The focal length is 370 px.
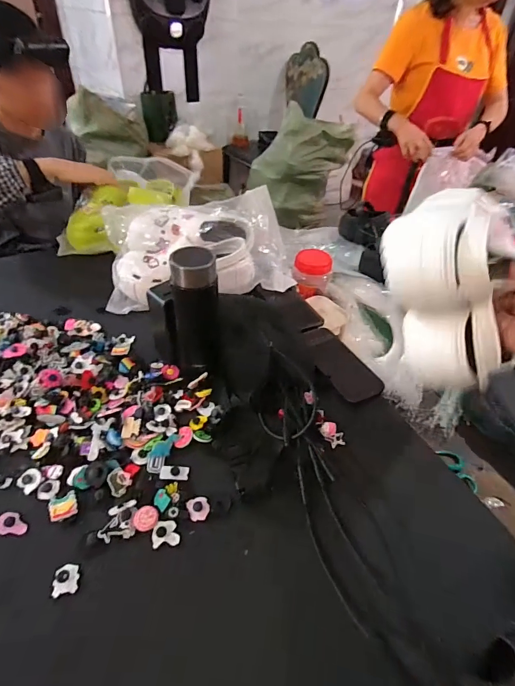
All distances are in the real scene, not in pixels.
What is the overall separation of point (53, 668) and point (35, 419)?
0.282m

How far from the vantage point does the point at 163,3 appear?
1.995 m

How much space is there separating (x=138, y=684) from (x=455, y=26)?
5.233 feet

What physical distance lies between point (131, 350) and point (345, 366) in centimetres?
36.3

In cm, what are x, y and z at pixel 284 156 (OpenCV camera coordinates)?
(16.2, -111.0, 215.4)

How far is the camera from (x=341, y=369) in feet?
2.011

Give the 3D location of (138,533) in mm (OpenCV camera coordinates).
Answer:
(-131, 211, 432)

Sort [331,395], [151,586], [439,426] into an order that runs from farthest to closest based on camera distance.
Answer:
[439,426] > [331,395] > [151,586]

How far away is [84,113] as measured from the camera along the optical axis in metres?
1.849

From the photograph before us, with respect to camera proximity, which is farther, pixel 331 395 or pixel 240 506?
pixel 331 395

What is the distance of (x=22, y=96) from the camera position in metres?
0.849

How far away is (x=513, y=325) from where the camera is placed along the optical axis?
1.237ft

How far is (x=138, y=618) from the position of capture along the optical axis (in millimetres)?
383

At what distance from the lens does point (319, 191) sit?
2.350 metres

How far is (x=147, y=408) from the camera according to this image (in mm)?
536

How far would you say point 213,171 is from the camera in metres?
2.333

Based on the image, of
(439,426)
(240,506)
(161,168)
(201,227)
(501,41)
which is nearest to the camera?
(240,506)

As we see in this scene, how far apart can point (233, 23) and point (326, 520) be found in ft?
9.310

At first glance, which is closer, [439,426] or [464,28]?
[439,426]

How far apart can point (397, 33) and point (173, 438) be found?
1339mm

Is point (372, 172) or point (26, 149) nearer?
point (26, 149)

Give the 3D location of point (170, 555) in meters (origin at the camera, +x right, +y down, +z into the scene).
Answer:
(-0.094, 0.228, 0.421)

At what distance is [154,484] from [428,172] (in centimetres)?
120.4
